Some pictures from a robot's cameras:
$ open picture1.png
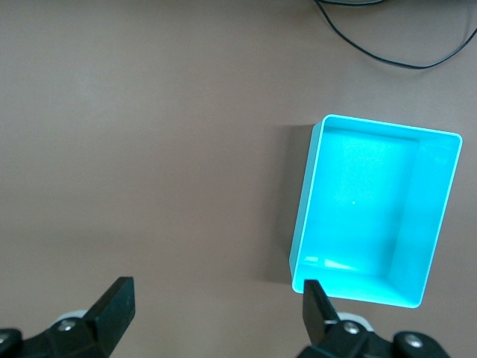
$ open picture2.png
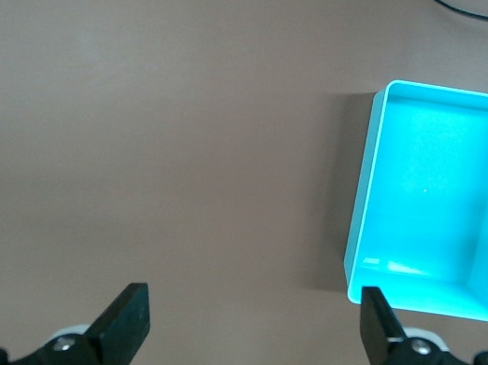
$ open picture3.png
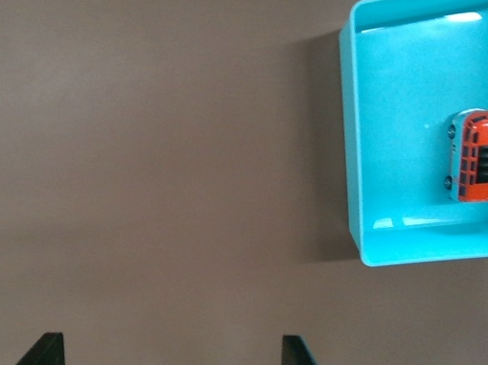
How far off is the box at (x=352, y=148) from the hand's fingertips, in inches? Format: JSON {"result_in": 16.0}
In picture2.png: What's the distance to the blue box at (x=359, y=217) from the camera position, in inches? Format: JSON {"result_in": 20.7}
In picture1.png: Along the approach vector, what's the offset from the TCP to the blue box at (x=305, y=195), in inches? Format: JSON {"result_in": 14.6}
